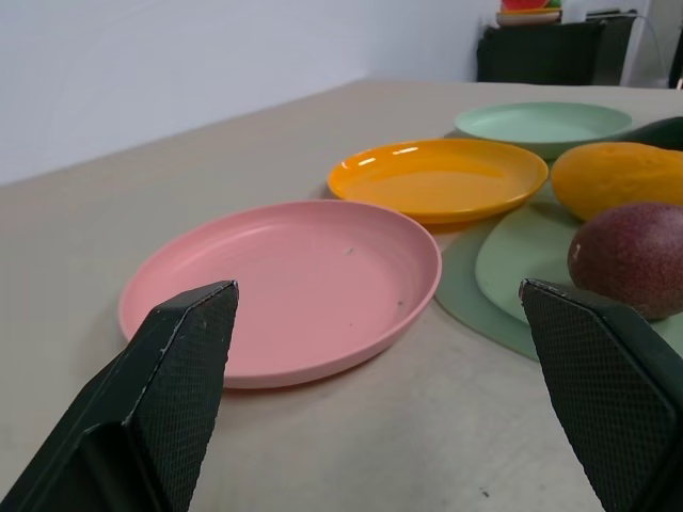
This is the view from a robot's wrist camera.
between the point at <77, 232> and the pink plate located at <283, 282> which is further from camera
The point at <77, 232> lies farther out.
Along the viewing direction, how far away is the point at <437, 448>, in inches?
6.7in.
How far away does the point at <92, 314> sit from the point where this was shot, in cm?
Roughly 27.9cm.
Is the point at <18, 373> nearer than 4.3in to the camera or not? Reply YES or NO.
NO
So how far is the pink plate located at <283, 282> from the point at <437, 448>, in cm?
I'd say 14.9cm.
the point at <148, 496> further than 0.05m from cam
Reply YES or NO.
YES
